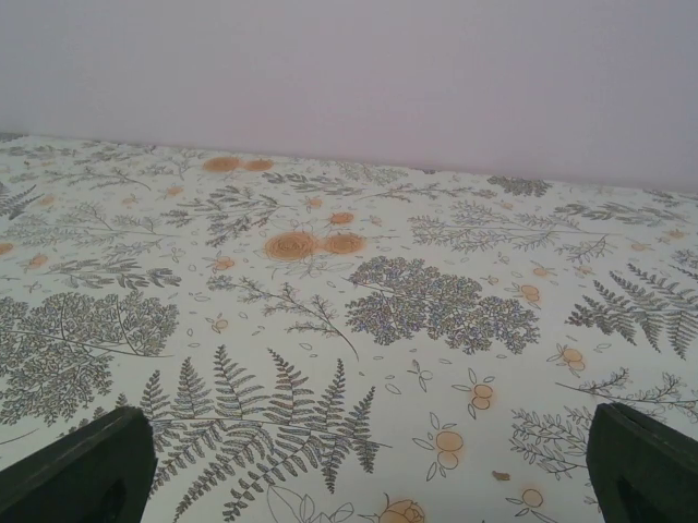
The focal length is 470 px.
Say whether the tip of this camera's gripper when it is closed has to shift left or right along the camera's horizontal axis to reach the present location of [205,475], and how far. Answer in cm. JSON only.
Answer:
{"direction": "left", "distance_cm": 7.1}

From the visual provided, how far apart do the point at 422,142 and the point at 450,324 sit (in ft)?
0.772

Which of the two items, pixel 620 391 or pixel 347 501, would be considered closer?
pixel 347 501

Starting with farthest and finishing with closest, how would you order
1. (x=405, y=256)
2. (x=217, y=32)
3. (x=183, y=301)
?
(x=217, y=32), (x=405, y=256), (x=183, y=301)

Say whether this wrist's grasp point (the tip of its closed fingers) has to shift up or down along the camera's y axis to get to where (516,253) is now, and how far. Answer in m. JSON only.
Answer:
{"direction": "up", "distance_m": 0.041}

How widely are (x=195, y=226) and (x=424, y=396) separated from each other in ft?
0.810

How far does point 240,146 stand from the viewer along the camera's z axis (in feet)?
1.711

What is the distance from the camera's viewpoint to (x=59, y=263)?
0.359 metres

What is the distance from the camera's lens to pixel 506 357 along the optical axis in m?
0.264

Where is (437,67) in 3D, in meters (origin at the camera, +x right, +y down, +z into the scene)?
(0.080, -0.175, 0.419)

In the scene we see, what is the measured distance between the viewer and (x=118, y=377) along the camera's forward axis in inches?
10.40

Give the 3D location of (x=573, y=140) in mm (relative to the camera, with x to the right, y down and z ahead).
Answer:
(207, -112, 423)

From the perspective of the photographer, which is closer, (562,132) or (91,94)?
(562,132)

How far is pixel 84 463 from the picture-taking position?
7.7 centimetres

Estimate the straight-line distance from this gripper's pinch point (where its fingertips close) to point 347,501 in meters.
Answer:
0.127

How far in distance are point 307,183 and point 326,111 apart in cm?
7.9

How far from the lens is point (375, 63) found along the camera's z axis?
0.431m

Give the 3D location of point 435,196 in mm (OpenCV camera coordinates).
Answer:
(79, -59, 424)

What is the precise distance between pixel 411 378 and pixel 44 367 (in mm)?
211

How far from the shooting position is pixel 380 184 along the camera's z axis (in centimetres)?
44.7

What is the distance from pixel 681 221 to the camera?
37.4 centimetres

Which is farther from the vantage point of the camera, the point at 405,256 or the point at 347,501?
the point at 405,256

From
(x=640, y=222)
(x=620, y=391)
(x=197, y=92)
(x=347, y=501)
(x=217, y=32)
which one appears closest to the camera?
(x=347, y=501)

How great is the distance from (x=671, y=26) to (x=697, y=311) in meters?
0.227

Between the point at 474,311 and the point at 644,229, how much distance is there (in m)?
0.181

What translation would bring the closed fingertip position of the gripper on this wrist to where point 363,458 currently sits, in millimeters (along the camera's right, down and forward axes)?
(2, 57, 123)

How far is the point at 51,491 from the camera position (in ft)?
0.229
